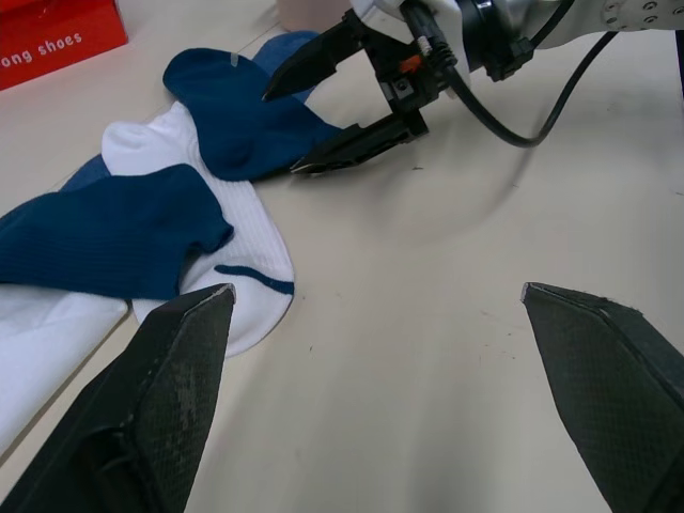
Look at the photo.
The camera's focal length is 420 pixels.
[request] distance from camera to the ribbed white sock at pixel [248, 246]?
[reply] 238 mm
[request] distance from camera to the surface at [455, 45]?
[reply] 207 mm
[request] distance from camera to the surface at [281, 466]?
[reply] 161 mm
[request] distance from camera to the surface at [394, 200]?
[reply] 260 mm
